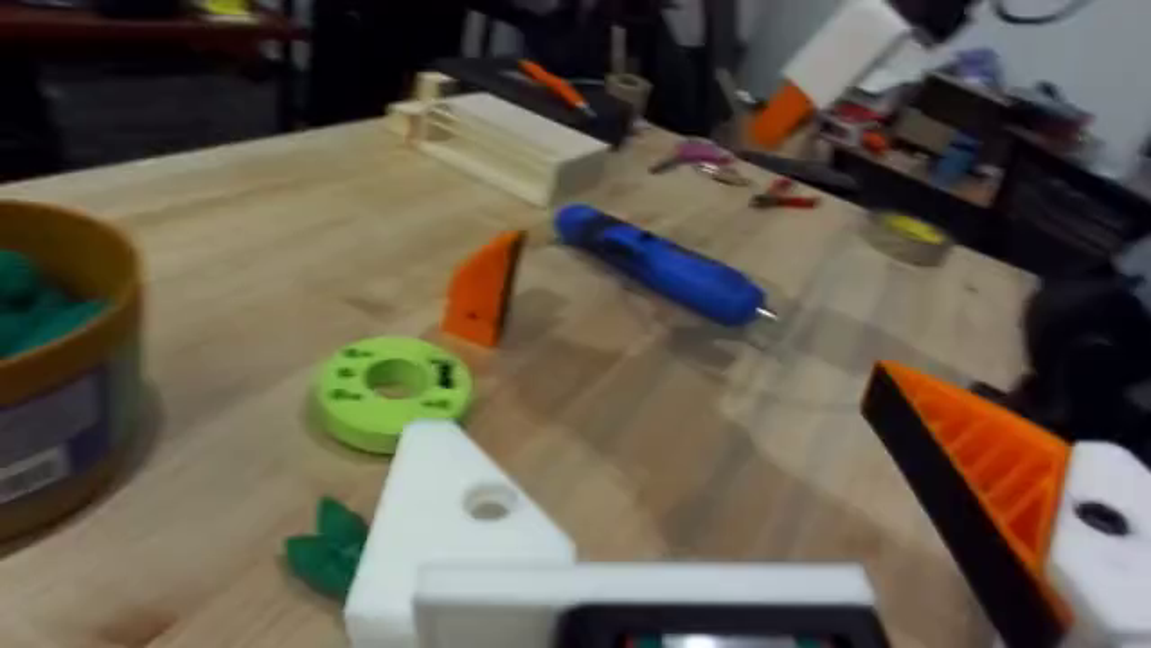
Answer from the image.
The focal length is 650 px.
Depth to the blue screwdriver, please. 56.0 cm.
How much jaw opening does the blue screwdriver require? 4.6 cm.
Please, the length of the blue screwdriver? 21.4 cm.
